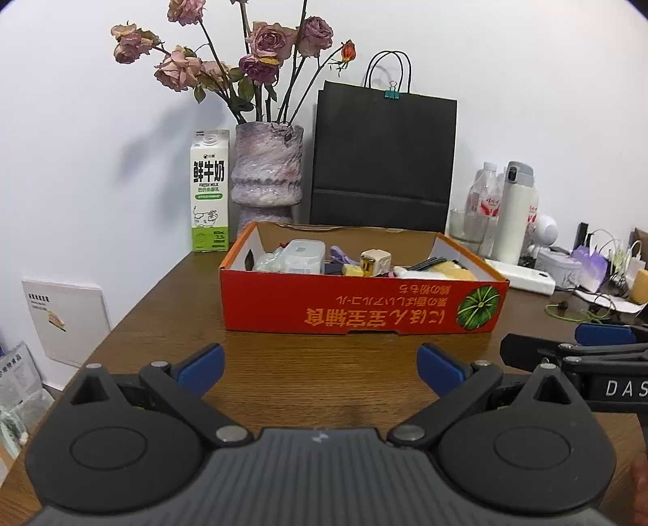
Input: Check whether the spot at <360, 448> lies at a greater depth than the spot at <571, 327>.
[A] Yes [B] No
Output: B
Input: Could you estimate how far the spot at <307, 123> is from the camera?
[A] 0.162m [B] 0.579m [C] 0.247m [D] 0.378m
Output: B
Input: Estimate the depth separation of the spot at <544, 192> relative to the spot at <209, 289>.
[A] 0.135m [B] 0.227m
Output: B
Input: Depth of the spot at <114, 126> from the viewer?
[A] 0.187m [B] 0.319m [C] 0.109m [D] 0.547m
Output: D
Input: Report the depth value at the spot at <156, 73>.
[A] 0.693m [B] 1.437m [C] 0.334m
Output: C
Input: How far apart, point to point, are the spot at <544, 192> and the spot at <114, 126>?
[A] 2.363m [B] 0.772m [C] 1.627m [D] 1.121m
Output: D
